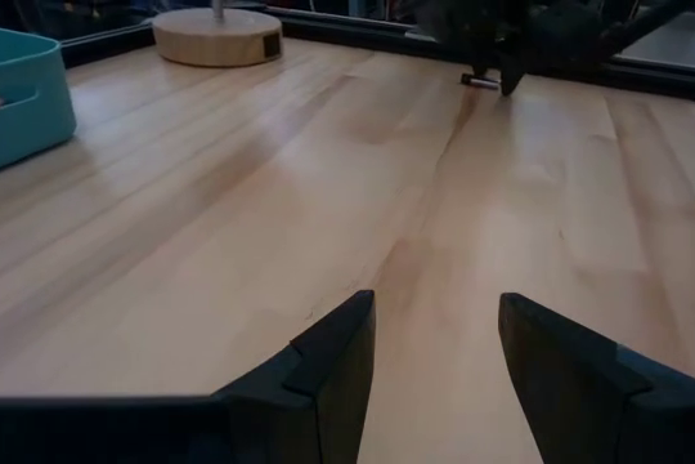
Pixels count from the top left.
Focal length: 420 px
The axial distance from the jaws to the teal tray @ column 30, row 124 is 172 mm.
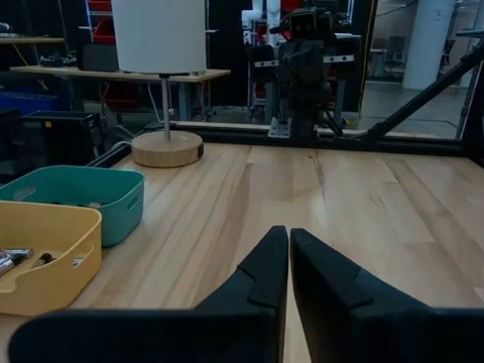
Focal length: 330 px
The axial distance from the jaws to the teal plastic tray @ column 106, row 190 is 320 mm.
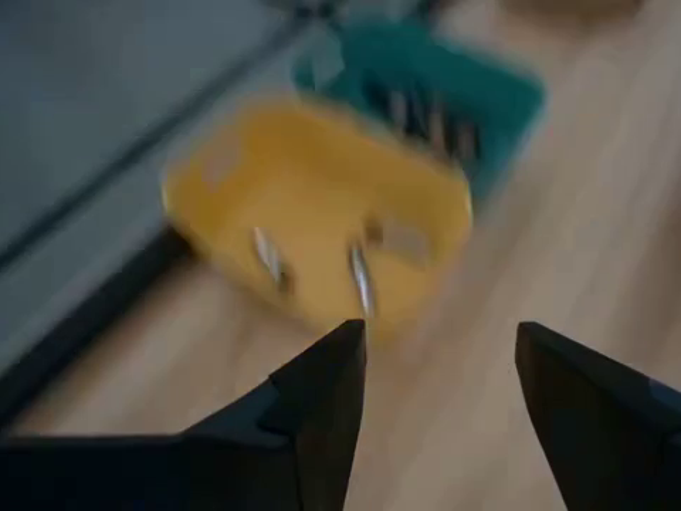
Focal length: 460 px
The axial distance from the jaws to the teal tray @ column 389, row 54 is 271 mm.
